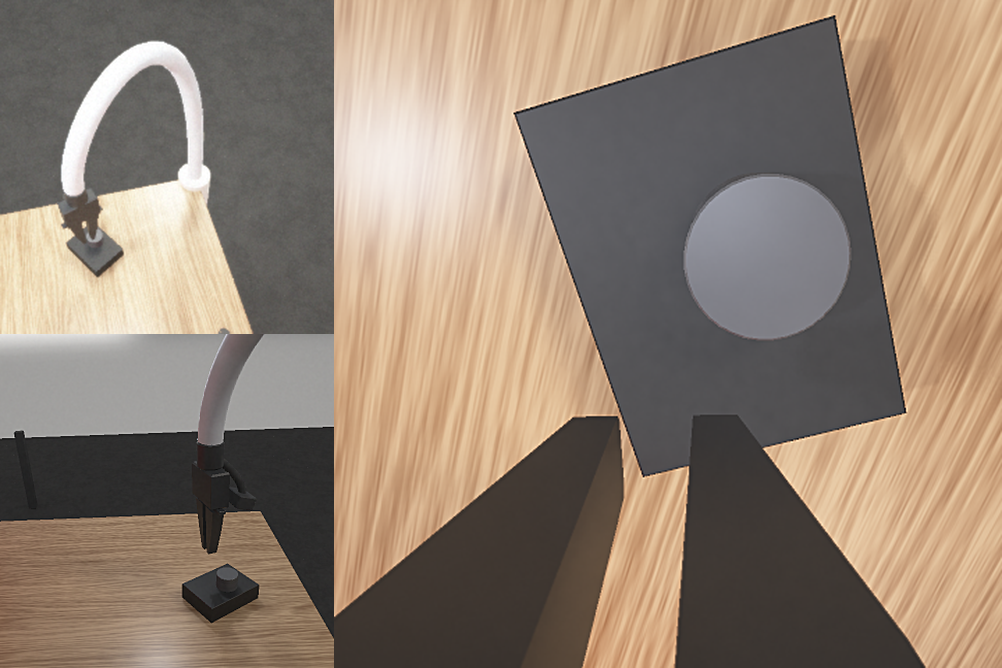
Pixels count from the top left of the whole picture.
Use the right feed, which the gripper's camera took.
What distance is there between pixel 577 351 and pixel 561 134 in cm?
8.1

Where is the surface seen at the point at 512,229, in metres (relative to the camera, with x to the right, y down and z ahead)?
(-0.053, -0.036, 0.190)

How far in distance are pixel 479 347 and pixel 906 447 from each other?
0.550ft

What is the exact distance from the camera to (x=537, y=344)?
0.664ft

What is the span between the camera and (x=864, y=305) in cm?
15.6

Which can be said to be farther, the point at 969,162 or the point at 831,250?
the point at 969,162

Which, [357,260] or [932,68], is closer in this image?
[932,68]

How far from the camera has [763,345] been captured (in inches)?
6.39

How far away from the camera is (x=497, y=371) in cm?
20.7

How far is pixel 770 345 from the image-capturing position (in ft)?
0.53

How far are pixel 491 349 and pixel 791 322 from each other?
12.1cm

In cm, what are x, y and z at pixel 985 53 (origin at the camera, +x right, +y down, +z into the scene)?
(10.0, -8.8, 16.3)

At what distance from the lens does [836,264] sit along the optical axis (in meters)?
0.13

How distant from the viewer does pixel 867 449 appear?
0.21m

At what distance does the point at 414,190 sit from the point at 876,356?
0.530ft

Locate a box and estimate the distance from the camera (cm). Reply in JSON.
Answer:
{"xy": [643, 205], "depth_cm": 15.2}

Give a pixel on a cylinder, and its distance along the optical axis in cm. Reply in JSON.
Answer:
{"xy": [766, 255], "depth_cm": 12.6}

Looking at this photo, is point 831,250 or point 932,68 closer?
point 831,250

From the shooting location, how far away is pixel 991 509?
8.30 inches
